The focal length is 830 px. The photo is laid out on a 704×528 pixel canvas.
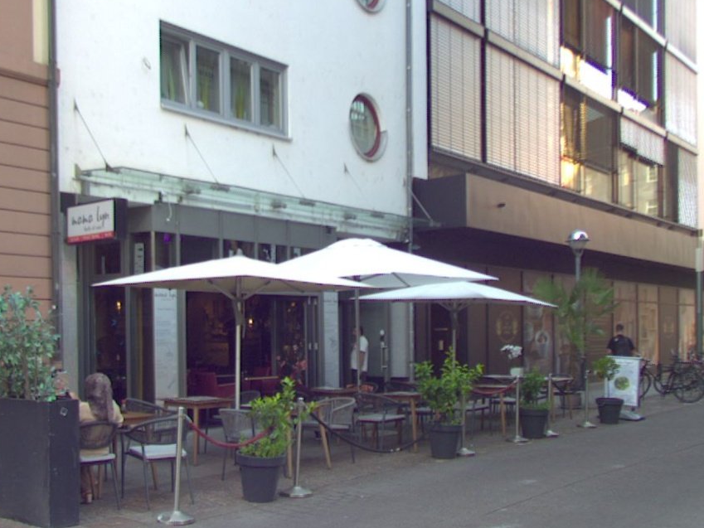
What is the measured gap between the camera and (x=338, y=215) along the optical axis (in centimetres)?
1553

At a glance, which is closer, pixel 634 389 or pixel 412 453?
pixel 412 453

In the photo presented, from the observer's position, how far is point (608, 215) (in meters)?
27.1

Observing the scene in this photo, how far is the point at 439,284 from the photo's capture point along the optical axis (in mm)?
12653

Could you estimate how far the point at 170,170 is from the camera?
482 inches

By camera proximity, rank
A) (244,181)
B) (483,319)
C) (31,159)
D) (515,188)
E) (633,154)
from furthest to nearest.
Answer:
(633,154) > (515,188) > (483,319) > (244,181) > (31,159)

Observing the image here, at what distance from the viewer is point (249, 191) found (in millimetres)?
13497

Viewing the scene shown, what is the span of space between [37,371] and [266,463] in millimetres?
2209

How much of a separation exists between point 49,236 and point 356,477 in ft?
16.1

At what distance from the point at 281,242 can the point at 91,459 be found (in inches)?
303

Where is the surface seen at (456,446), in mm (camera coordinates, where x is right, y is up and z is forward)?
(1283, -2205, 10333)

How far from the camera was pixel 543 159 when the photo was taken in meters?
22.7

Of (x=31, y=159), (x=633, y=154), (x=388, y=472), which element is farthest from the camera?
(x=633, y=154)

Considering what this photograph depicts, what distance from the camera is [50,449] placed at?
6.20 metres

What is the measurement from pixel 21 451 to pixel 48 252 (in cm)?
455

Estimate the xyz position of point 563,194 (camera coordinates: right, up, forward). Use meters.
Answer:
(5.76, 1.82, 23.99)

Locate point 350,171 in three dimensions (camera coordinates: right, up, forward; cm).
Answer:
(-7, 168, 1586)

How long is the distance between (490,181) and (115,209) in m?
12.8

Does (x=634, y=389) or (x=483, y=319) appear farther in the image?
(x=483, y=319)

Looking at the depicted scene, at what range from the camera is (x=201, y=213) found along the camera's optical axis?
1275cm

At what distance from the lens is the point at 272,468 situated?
24.2ft

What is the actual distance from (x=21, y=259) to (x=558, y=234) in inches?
546

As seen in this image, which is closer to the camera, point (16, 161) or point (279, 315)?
point (16, 161)
